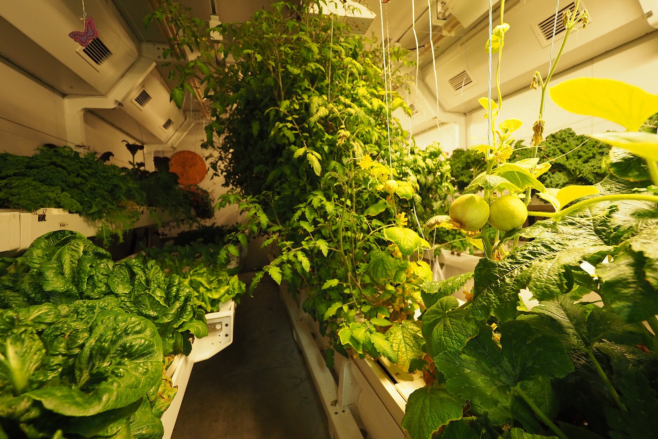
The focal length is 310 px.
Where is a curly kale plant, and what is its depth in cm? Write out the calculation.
Position in the image: (569, 158)
Edges: (514, 153), (605, 162)
Span in pixels = √((605 − 514)² + (162 − 153)²) = 91 px
Real span ≈ 38.0 cm
Distance = focal length × real span ÷ span in pixels = 310 × 38.0 ÷ 91 = 129.5 cm
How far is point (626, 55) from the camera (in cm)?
127.8
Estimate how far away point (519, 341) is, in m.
0.48
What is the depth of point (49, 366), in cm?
51.4
